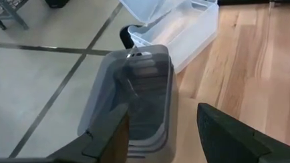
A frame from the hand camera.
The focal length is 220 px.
tool tip to the grey baskets at column 138, row 105 ... 38 centimetres.
